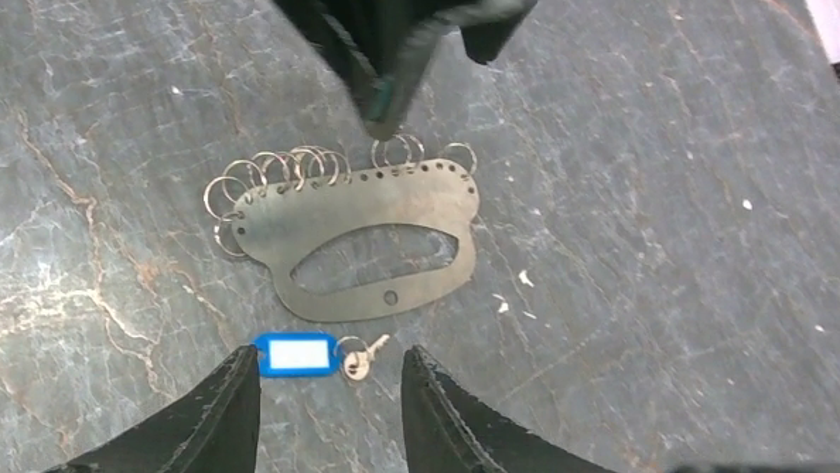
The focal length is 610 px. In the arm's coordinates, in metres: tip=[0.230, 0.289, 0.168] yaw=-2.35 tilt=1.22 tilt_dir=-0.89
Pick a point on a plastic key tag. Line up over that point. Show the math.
Plastic key tag: at (300, 356)
Going straight down, the gripper lands at: (238, 420)
Offset right in the picture ≈ 0.029 m
Offset up in the picture ≈ 0.032 m
Picture right, in the arm's axes = (cos(yaw), sin(yaw)) = (cos(-2.35), sin(-2.35)) = (-0.703, -0.711)
Picture up, in the arm's axes = (-sin(yaw), cos(yaw)) = (0.711, -0.703)
Move = offset right * picture right + offset up * picture up = 0.029 * (-0.703, -0.711) + 0.032 * (0.711, -0.703) = (0.002, -0.043) m
Target = tip + move = (0.230, 0.289) + (0.002, -0.043) = (0.232, 0.246) m
Length of the move = sqrt(0.002^2 + (-0.043)^2) = 0.043 m
Lined up to begin with (within 0.02 m)? 0.043 >= 0.02, so no
